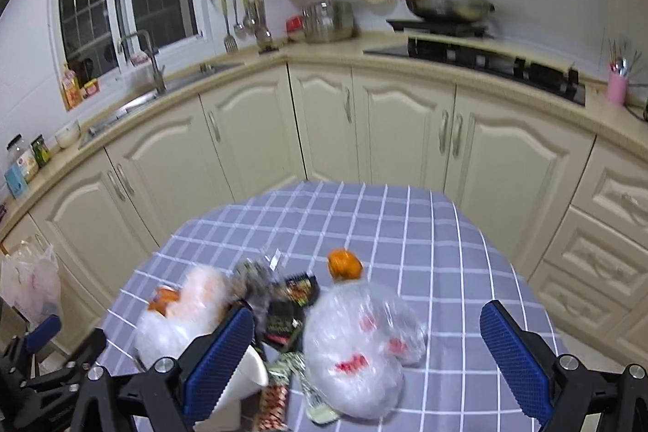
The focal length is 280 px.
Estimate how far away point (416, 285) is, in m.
0.291
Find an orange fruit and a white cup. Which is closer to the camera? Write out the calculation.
Orange fruit: at (345, 263), depth ≈ 27.4 cm
White cup: at (240, 382), depth ≈ 17.1 cm
Compare the depths: 17.1 < 27.4
Closer: white cup
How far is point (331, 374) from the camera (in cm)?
19.0
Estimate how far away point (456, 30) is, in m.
0.698
